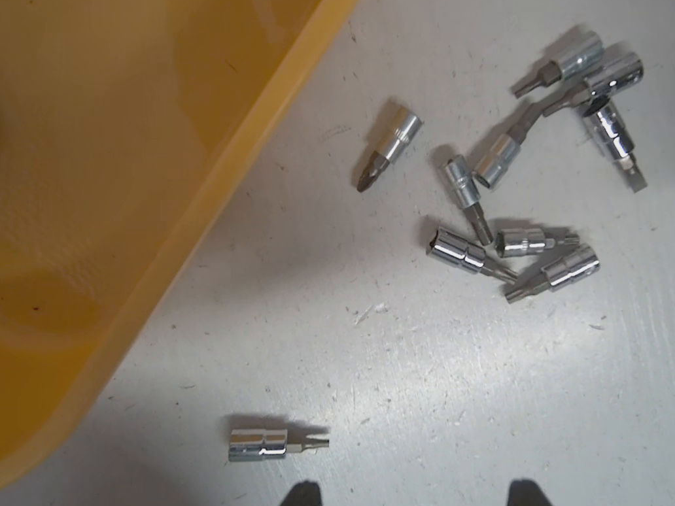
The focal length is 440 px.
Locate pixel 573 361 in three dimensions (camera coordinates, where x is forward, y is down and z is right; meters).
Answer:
(0.182, 0.043, 0.101)

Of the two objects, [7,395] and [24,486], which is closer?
[7,395]

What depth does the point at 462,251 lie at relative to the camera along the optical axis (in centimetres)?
16.7

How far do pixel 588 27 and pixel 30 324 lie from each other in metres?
0.23

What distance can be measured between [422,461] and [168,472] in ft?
0.34

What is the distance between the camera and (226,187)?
0.316ft

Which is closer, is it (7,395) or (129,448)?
(7,395)

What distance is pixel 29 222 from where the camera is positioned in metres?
0.16

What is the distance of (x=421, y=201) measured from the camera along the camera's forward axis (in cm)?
16.9

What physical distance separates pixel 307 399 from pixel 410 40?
0.448ft

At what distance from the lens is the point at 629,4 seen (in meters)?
0.16

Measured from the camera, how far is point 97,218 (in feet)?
0.54

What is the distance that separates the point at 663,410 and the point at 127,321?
216 mm

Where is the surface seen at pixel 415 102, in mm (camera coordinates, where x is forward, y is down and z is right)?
(163, -53, 31)

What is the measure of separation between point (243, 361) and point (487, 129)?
12.7 cm

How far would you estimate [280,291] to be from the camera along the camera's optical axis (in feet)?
0.57

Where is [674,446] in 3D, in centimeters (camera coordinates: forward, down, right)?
(19.1, 8.2, 15.3)

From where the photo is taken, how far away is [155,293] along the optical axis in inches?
3.96

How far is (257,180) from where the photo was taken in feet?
0.54

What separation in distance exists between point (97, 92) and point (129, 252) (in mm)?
53

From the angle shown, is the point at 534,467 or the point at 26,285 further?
the point at 534,467
